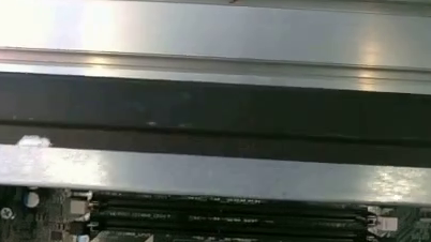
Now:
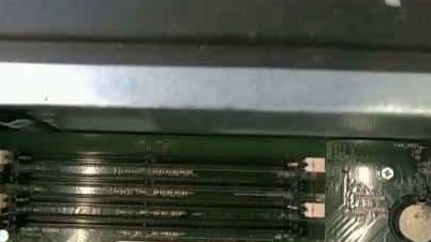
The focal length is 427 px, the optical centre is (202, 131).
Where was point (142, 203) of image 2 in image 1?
[215, 211]
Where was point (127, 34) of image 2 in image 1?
[362, 140]
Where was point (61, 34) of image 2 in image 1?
[299, 138]
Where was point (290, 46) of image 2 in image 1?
out of view
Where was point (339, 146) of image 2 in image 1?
hidden
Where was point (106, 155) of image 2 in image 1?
hidden
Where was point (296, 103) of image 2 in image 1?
out of view
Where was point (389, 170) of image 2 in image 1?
out of view
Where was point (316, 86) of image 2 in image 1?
out of view
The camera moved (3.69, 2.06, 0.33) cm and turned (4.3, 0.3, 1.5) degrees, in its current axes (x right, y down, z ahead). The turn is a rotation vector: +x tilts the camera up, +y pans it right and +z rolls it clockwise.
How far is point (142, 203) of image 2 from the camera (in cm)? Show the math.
In image 1: (215, 211)
Lens distortion: small
With the camera's turn undone = (215, 211) rotated by (-4.3, -0.3, -1.5) degrees = (216, 244)
Disparity in x = 216 − 142 = 74 px
Pixels from centre = 216 − 202 = 14 px
Depth = (focal length × move right − pixels from centre × move ahead) ÷ disparity = (427 × 3.69 − 14 × 0.33) ÷ 74 = (1575.63 − 4.62) ÷ 74 = 1571.01 ÷ 74 = 21.2 cm
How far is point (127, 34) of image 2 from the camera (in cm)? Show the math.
In image 1: (362, 140)
Lens distortion: small
With the camera's turn undone = (362, 140) rotated by (-4.3, -0.3, -1.5) degrees = (361, 168)
Disparity in x = 361 − 127 = 234 px
Pixels from centre = 361 − 202 = 159 px
Depth = (focal length × move right − pixels from centre × move ahead) ÷ disparity = (427 × 3.69 − 159 × 0.33) ÷ 234 = (1575.63 − 52.47) ÷ 234 = 1523.16 ÷ 234 = 6.5 cm
